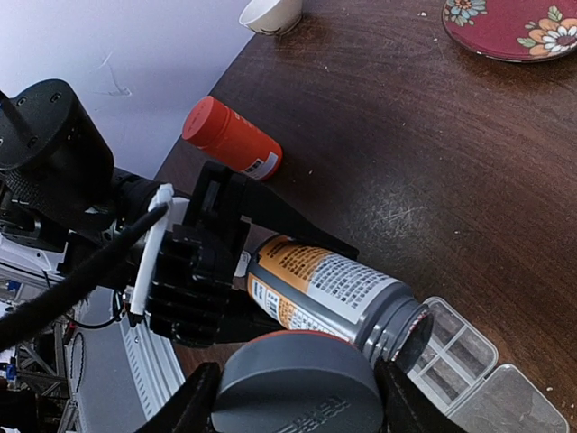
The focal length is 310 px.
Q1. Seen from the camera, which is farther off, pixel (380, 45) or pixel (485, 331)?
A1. Pixel (380, 45).

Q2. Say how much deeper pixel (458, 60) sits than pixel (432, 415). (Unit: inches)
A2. 7.2in.

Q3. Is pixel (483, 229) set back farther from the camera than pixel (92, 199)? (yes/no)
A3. Yes.

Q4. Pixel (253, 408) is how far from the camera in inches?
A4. 2.8in.

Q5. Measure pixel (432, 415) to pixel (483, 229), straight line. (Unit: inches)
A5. 6.7in.

